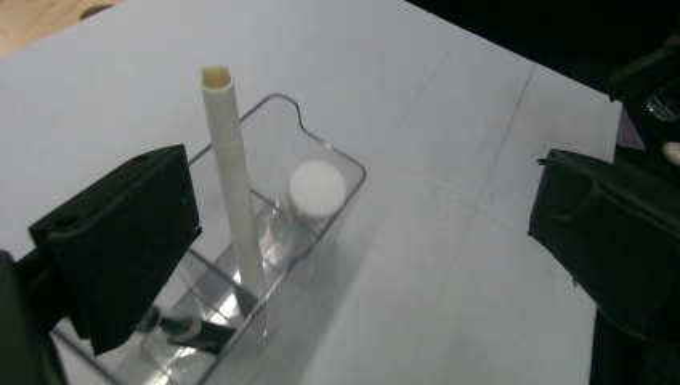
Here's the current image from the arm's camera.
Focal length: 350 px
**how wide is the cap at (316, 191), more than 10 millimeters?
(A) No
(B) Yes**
B

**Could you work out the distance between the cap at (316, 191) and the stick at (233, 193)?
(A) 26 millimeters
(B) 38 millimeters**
B

